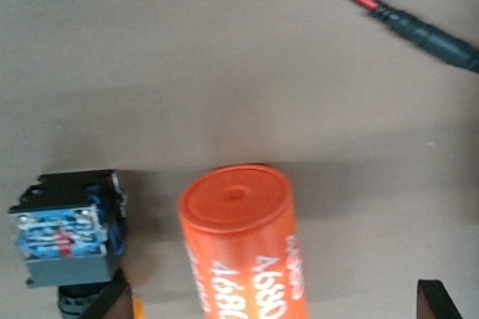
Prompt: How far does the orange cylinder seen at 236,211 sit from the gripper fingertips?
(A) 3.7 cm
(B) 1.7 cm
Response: (A)

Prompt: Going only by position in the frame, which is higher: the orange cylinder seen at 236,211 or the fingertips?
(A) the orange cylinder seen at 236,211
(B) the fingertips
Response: (A)

